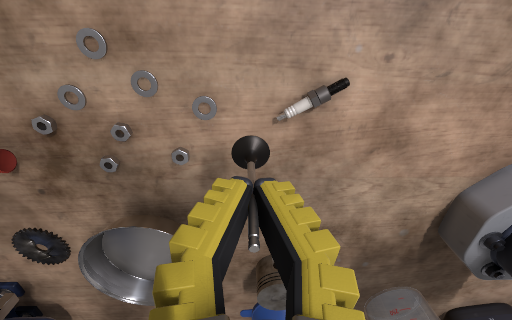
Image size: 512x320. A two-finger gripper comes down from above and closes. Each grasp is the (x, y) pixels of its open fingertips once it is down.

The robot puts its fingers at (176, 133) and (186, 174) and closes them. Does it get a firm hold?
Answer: Yes

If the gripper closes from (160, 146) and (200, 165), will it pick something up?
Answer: Yes

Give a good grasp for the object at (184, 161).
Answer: [[163, 146], [199, 162]]

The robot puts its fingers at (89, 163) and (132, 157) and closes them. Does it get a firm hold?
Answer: Yes

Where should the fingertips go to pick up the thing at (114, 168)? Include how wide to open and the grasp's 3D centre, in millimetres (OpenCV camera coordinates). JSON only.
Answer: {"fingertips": [[94, 149], [128, 173]], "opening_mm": 41, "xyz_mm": [-157, 2, 260]}

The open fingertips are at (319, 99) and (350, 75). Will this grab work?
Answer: No

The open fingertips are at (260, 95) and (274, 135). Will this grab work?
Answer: No

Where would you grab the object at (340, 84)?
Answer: [[303, 79], [316, 116]]

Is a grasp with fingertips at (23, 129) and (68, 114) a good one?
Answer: Yes

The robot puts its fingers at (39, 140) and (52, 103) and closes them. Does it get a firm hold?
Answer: Yes

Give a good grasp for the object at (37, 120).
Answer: [[29, 105], [63, 140]]

